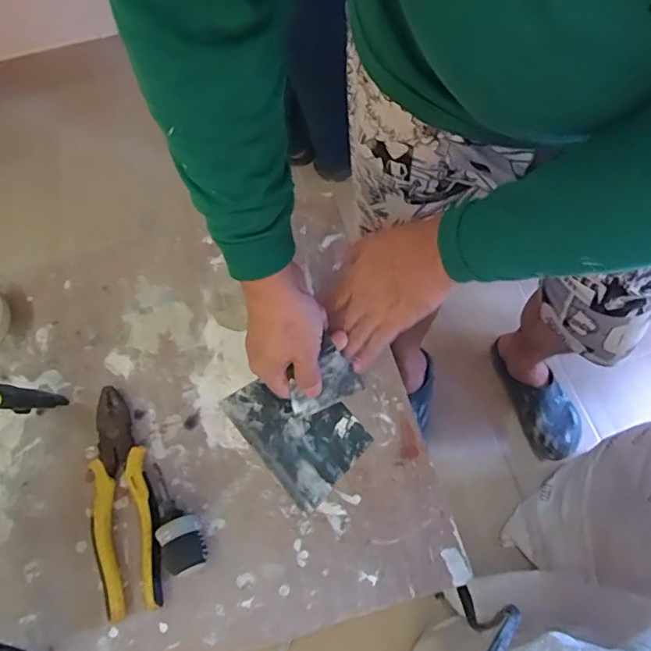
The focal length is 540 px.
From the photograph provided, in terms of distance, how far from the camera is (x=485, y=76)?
0.348 m

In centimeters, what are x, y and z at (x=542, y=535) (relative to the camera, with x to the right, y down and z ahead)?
(39.8, 38.6, 99.7)

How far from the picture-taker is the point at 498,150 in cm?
48.5

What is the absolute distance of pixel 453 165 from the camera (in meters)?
0.525

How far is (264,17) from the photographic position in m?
0.332

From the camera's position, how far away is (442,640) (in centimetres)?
80.2

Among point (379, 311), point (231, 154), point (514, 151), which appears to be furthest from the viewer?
point (379, 311)

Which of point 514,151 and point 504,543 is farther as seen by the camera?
point 504,543

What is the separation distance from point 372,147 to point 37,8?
149.4 centimetres

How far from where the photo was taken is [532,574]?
0.822m

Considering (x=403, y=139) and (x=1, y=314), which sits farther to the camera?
(x=1, y=314)

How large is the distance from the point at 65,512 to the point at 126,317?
0.683 ft

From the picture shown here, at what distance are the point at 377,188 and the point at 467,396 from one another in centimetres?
71.1

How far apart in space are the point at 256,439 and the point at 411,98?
35.5 centimetres

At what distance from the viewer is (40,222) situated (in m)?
1.529

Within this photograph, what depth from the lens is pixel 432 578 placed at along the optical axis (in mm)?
492

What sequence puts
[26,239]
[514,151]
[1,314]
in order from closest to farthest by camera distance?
[514,151] → [1,314] → [26,239]

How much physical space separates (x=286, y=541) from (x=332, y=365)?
0.559 feet

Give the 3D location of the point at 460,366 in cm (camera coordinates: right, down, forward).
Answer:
(30.7, 9.3, 122.9)

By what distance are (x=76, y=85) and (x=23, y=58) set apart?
0.147 meters

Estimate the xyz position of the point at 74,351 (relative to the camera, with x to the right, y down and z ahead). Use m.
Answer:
(-0.272, 0.028, 0.587)

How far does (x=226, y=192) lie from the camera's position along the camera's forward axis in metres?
0.390
